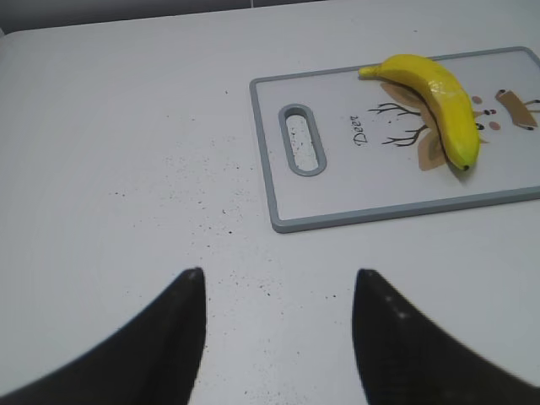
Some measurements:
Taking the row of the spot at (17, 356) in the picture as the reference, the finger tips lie above it.
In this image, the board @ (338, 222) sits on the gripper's right.
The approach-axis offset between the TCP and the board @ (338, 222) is 0.26 m.
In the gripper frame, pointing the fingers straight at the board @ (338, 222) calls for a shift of 0.06 m to the right and 0.09 m down.
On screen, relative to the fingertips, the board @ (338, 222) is higher.
